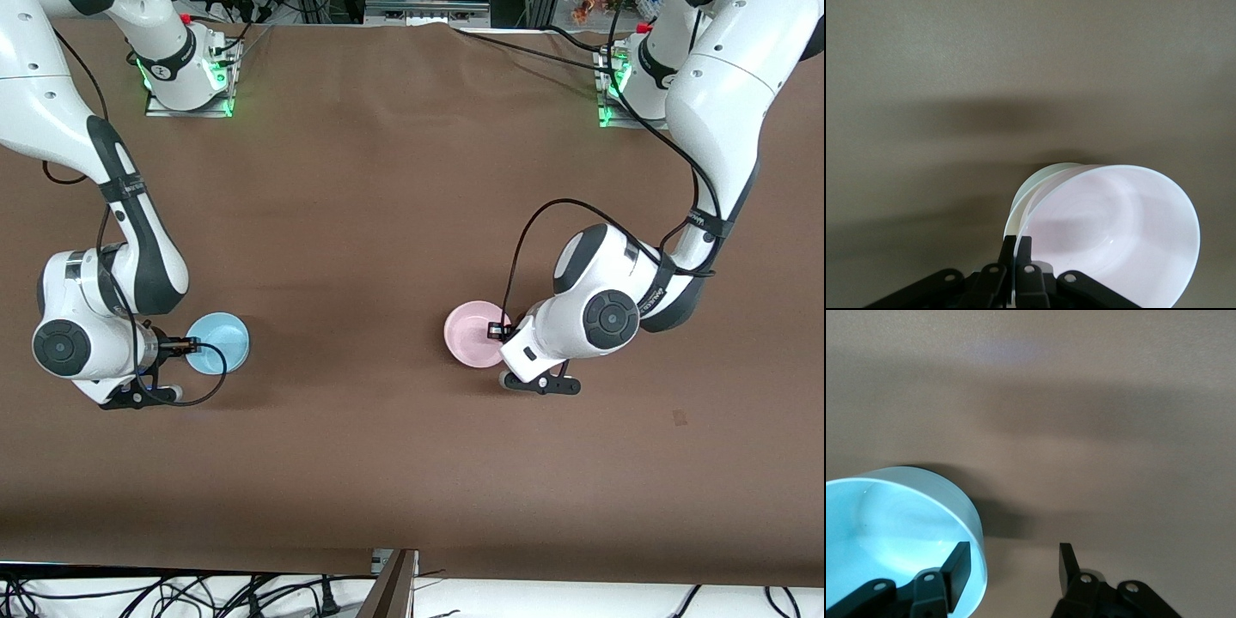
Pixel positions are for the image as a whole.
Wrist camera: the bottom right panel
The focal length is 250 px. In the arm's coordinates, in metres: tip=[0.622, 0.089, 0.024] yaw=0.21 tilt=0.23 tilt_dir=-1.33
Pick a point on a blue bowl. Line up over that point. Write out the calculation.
Blue bowl: pixel (891, 522)
Where the gripper would land: (1017, 532)
Gap right in the picture ~ -0.092 m
Gap up in the picture ~ 0.013 m
Picture right, in the arm's axes = (cos(yaw), sin(yaw)) = (cos(0.21), sin(0.21)) = (0.978, 0.208)
Picture up, in the arm's axes = (-sin(yaw), cos(yaw)) = (-0.208, 0.978)
Move = gap right * picture right + gap up * picture up = -0.092 * (0.978, 0.208) + 0.013 * (-0.208, 0.978) = (-0.093, -0.006) m
Goal = tip + move = (0.622, 0.089) + (-0.093, -0.006) = (0.529, 0.083) m
Distance to move = sqrt((-0.093)**2 + (-0.006)**2) = 0.093 m
Already lined up (within 0.02 m)? 0.093 >= 0.02, so no
